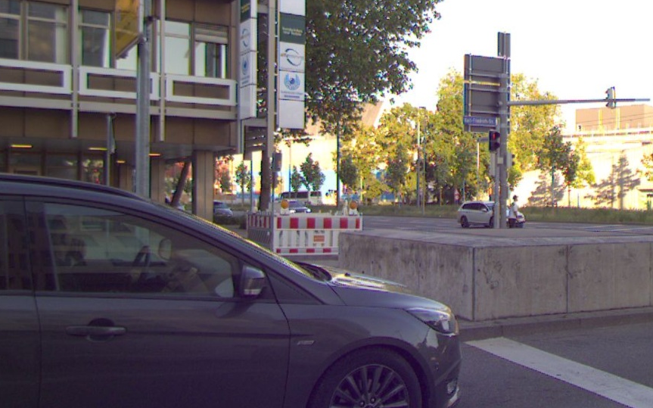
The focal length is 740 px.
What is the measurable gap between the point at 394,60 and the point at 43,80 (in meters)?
20.4

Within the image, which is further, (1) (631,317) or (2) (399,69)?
(2) (399,69)

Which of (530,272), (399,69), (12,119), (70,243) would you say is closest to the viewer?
(70,243)

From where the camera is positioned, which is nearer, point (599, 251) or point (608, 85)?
point (599, 251)

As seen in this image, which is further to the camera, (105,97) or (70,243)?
(105,97)

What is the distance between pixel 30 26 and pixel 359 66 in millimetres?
13000

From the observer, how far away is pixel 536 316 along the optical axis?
7.49m

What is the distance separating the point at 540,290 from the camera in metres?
7.82

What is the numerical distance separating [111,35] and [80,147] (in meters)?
23.1

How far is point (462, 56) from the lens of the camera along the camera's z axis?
2713 cm

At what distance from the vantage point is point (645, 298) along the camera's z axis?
27.6ft

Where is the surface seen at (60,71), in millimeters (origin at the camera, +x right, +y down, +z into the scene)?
(-7658, -3774, 23449)

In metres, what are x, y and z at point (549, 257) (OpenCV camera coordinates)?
(2.43, 0.56, 7.84)

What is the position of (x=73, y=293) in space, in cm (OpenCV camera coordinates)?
(-113, 39, 364)

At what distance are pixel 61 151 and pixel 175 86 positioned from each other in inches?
405

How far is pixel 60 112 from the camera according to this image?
24461 mm

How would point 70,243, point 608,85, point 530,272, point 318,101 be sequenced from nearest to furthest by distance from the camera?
point 70,243, point 530,272, point 608,85, point 318,101

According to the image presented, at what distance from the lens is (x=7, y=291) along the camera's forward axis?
3.26 meters

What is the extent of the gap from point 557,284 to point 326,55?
92.9 ft

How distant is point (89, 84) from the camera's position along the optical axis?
2376 cm

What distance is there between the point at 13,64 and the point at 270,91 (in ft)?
27.1

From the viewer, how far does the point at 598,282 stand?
814cm

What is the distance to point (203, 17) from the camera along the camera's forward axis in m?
26.3
